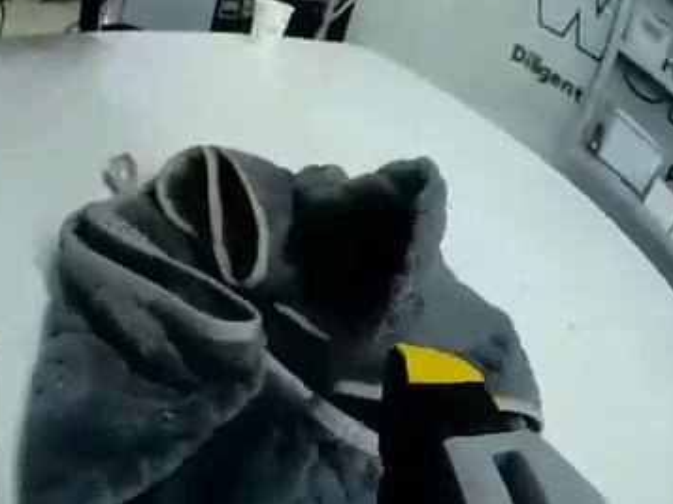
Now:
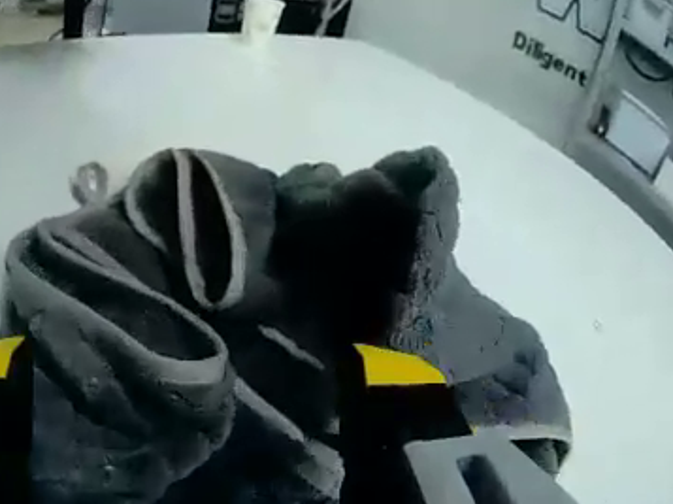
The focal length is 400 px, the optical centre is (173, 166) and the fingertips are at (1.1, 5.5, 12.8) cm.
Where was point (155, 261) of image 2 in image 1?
[186, 244]
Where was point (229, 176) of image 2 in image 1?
[252, 172]
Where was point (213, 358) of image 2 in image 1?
[252, 321]
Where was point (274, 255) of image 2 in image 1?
[290, 244]
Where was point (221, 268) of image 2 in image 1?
[247, 252]
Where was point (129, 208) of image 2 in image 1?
[160, 196]
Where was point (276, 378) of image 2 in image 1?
[288, 347]
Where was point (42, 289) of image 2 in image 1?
[102, 265]
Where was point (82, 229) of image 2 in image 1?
[121, 213]
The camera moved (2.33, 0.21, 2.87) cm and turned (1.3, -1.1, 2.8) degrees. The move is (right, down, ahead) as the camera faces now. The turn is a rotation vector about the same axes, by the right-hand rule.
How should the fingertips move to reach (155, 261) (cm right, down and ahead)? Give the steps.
Match in image 1: (186, 244)
Lens distortion: small
Corrected for the turn = (186, 244) rotated by (-1.3, 1.1, -2.8) degrees = (198, 253)
Shift in x = 198 − 155 = 43 px
Pixels from centre = 198 − 173 = 25 px
Depth = (focal length × move right − pixels from centre × move ahead) / shift = (400 × 2.33 − 25 × 2.87) / 43 = (932 − 71.75) / 43 = 860.25 / 43 = 20.0 cm
Right of the camera = (x − centre x) × depth / focal length = (155 − 173) × 20.0 / 400 = -0.9 cm
Down from the camera = (y − centre y) × depth / focal length = (261 − 166) × 20.0 / 400 = 4.8 cm
From the fingertips = (right, down, depth) − fingertips = (-0.9, 4.8, 20.0) − (1.1, 5.5, 12.8) = (-2.0, -0.7, 7.2) cm
Is that point where the fingertips would close? no
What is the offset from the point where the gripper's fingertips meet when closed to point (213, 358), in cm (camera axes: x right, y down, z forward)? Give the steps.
Match in image 1: (252, 321)
Lens distortion: significant, but it mostly cancels in the depth
Corrected for the turn = (252, 321) rotated by (-1.3, 1.1, -2.8) degrees = (269, 328)
Shift in x = 269 − 213 = 56 px
Pixels from centre = 269 − 173 = 96 px
Depth = (focal length × move right − pixels from centre × move ahead) / shift = (400 × 2.33 − 96 × 2.87) / 56 = (932 − 275.52) / 56 = 656.48 / 56 = 11.7 cm
Right of the camera ≈ 1.3 cm
Down from the camera ≈ 6.1 cm
From the fingertips = (right, down, depth) − fingertips = (1.3, 6.1, 11.7) − (1.1, 5.5, 12.8) = (0.2, 0.6, -1.1) cm
Is that point where the fingertips would close? yes
